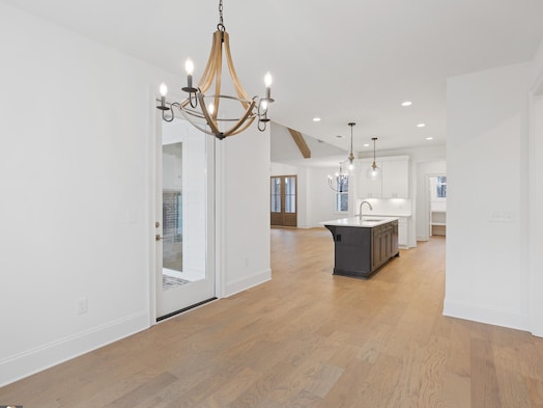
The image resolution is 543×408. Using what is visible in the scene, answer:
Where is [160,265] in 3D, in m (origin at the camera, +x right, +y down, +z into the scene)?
(-1.19, 0.66, 3.28)

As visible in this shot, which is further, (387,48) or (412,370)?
(387,48)

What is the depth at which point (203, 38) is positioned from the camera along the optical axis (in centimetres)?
268

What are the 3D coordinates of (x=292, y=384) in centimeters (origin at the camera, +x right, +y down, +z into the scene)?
(16, 129, 212)

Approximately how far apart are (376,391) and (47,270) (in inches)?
105

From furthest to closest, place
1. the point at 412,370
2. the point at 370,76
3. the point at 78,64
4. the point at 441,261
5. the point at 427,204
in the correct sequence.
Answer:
1. the point at 427,204
2. the point at 441,261
3. the point at 370,76
4. the point at 78,64
5. the point at 412,370

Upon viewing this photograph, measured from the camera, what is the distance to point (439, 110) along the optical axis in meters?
4.49

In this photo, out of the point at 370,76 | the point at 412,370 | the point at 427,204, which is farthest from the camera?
the point at 427,204

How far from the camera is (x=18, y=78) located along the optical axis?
2343 mm

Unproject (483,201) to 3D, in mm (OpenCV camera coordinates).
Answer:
(2297, -22, 3095)

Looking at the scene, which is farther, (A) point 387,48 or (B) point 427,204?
(B) point 427,204

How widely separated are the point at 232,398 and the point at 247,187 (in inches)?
112

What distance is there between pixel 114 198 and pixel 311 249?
5.59 meters

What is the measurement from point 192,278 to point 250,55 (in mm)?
2609

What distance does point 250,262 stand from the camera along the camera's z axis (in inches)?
174

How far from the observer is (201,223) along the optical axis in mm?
3869

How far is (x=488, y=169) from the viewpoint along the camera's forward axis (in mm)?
3060

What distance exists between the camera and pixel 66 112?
102 inches

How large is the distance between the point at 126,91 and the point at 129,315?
2169 millimetres

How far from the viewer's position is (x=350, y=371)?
89.0 inches

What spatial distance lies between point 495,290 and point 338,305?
1.71m

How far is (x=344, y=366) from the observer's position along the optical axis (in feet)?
7.61

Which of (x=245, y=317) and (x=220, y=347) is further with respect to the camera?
(x=245, y=317)
